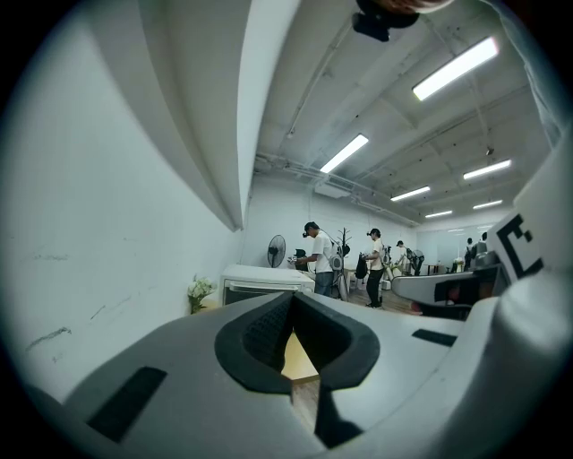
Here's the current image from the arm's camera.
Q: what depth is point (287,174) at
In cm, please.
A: Estimated at 367cm.
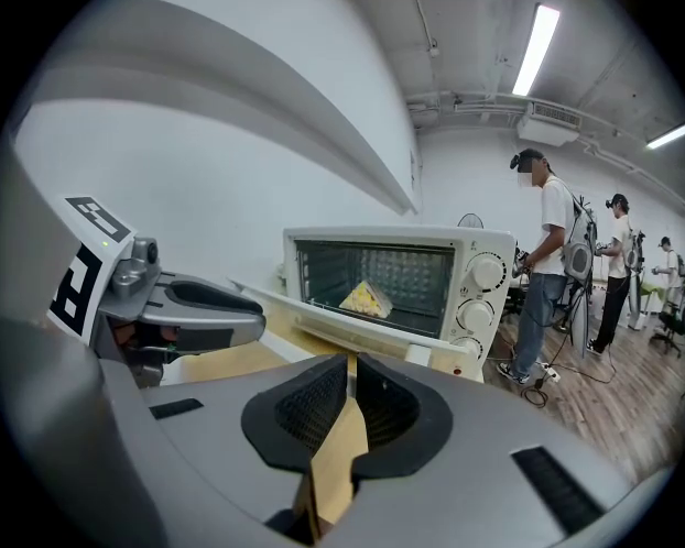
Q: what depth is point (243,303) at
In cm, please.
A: Estimated at 16cm.
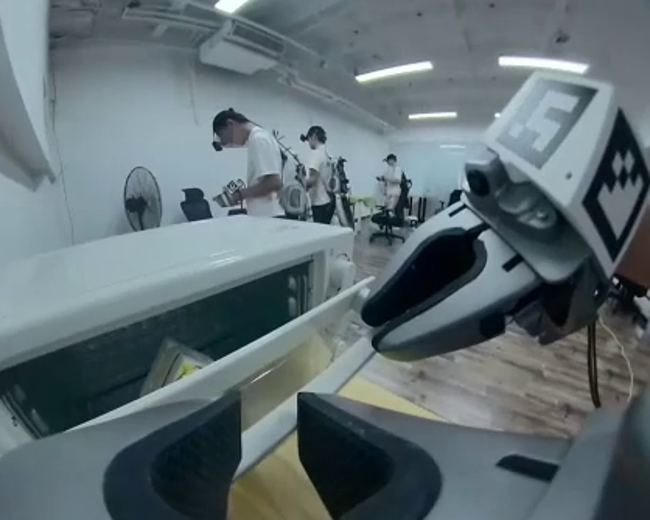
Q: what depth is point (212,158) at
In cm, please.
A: Estimated at 271cm.
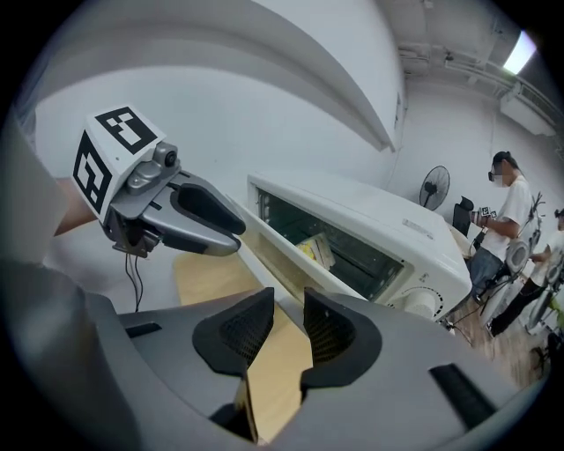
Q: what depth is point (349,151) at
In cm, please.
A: Estimated at 94cm.
